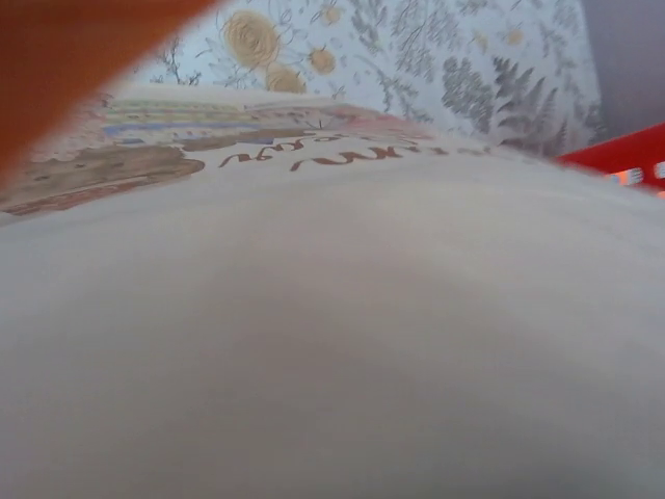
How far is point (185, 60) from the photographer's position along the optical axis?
0.27 metres

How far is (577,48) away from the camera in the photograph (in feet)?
1.40

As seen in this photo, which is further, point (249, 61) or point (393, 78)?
point (393, 78)

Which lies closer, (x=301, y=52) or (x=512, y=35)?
(x=301, y=52)

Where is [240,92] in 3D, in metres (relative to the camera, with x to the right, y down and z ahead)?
(-0.065, -0.114, 0.286)

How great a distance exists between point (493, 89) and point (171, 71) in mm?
283

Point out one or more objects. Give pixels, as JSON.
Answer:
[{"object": "bag", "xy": [333, 344]}]

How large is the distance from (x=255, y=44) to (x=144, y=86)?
3.28 inches

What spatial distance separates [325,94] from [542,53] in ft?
0.81

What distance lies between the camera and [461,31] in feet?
1.20

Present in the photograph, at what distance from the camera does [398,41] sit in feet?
1.11

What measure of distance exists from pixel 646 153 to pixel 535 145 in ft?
0.67

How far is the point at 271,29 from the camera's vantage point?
29.6 cm

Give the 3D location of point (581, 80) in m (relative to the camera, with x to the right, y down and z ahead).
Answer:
(0.265, -0.185, 0.430)

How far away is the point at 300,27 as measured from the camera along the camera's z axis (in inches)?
12.01

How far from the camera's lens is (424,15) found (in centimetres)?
34.9

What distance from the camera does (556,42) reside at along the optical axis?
0.41m
